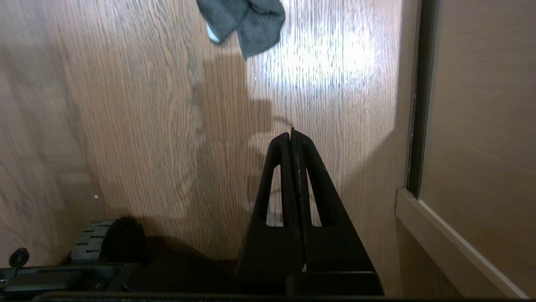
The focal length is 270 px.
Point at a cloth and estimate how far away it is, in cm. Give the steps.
Location: (246, 21)
Edge pixels: (207, 29), (281, 29)
Apparent span = 281 - 207 = 74 px
Real span ~ 12.3 cm
Distance from the camera = focal length * real span / apparent span = 270 * 12.3 / 74 = 44.9 cm
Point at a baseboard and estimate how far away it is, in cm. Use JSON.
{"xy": [444, 247], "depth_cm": 38.1}
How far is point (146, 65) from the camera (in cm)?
47.5
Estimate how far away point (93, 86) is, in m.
0.486
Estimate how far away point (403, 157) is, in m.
0.525
